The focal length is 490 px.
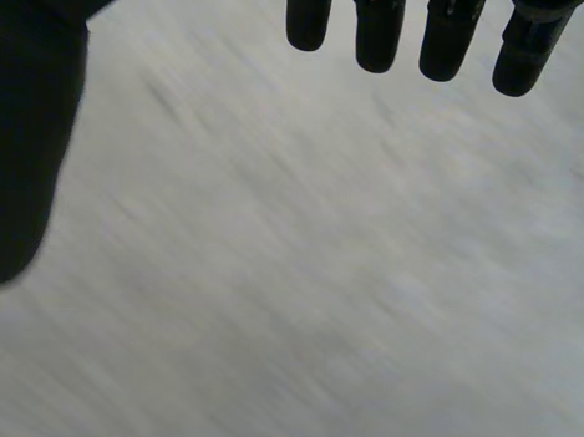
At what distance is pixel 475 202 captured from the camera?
2.565 feet

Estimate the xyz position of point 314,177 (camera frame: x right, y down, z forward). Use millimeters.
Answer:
(31, -57, 691)

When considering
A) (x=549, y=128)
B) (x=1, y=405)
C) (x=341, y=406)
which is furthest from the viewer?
(x=549, y=128)

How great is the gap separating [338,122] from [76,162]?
1.162 feet

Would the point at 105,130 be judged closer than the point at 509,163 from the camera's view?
Yes

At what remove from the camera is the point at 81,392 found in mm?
561

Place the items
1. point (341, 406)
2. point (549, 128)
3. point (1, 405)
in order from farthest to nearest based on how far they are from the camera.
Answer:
point (549, 128), point (341, 406), point (1, 405)

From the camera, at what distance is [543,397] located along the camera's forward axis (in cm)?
78.9

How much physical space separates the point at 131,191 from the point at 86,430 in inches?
11.41

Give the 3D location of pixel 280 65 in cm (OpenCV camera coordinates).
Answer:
(-1.6, -21.1, 69.2)

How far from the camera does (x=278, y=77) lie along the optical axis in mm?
688

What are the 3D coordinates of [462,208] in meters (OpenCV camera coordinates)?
(0.267, -0.015, 0.772)

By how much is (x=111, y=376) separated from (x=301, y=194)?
1.106 feet

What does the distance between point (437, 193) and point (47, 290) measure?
0.558 metres

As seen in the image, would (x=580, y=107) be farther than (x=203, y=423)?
Yes

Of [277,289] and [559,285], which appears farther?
[559,285]

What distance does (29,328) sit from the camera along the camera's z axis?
0.550 m

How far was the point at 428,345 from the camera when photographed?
0.726m

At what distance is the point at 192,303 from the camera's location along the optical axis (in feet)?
2.021

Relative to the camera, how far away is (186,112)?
0.639m

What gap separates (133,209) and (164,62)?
0.194 metres

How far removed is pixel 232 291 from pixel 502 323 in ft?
1.451

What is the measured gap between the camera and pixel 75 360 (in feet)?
1.847
